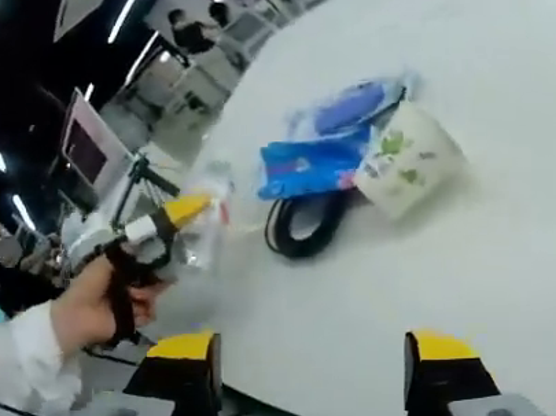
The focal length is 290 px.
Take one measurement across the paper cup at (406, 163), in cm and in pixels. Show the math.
Real size ≈ 6.0 cm
Edge pixels: (379, 136), (433, 190)
Apparent size = √((433 − 379)² + (190 − 136)²) = 76 px
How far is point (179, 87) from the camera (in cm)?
417.3
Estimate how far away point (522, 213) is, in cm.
17.3
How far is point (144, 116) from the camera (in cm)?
466.5
